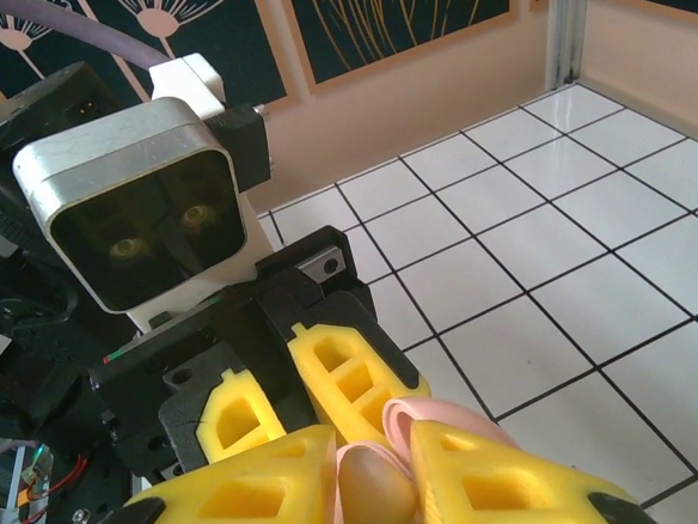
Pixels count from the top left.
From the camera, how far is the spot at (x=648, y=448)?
334 millimetres
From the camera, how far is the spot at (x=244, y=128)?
123 millimetres
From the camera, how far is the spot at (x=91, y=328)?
244 millimetres
